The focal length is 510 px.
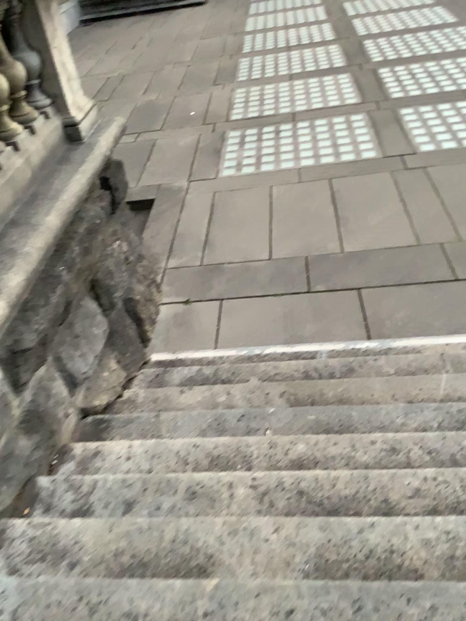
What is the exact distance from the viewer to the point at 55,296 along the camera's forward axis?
283 centimetres

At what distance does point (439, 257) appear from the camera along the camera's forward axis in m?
4.94

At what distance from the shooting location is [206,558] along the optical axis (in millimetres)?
1994

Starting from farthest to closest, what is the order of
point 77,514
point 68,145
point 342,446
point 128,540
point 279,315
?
point 279,315
point 68,145
point 342,446
point 77,514
point 128,540

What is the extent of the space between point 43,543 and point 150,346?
237cm

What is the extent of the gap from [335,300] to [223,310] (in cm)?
104

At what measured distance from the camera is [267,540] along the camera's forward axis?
2057mm

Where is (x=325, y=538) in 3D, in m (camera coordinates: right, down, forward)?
(0.37, 0.93, 2.04)

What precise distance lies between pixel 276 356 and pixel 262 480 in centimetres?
172

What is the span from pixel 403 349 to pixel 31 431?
8.90 feet

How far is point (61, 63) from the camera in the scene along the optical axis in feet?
11.3

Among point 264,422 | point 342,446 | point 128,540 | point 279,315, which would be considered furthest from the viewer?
point 279,315

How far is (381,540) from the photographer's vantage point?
78.6 inches

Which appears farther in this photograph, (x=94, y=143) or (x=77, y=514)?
(x=94, y=143)

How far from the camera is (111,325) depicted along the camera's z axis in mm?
3754

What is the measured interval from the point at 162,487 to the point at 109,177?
245cm

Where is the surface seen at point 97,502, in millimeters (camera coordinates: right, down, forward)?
(-639, 941, 2436)

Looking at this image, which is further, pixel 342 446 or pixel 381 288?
pixel 381 288

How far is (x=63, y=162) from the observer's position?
3.33 meters

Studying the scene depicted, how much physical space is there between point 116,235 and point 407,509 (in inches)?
108

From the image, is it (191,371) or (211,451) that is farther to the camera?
(191,371)

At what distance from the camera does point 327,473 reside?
2.49 m

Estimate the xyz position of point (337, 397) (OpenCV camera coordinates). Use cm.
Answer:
(67, 60, 328)
